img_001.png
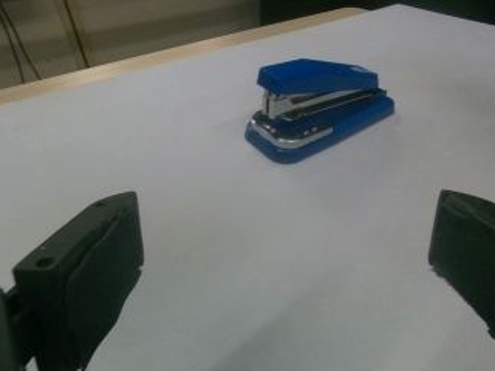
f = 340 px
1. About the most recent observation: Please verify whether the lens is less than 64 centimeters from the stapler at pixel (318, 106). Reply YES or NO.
YES.
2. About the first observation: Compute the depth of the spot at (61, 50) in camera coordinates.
The camera is 126.4 centimeters from the spot at (61, 50).
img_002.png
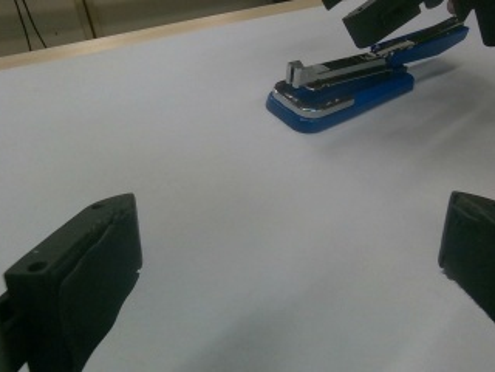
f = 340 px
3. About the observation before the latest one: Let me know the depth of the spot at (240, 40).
It's roughly 51.3 centimeters from the lens.
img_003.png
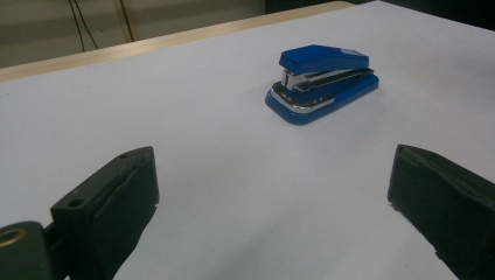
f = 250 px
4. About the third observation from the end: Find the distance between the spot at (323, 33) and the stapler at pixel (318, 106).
It's about 26.4 centimeters.
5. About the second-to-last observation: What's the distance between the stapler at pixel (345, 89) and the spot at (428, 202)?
My estimate is 11.3 centimeters.
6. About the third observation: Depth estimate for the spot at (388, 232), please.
16.4 centimeters or so.
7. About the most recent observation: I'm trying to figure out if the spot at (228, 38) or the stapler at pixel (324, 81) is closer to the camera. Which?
The closer one is the stapler at pixel (324, 81).
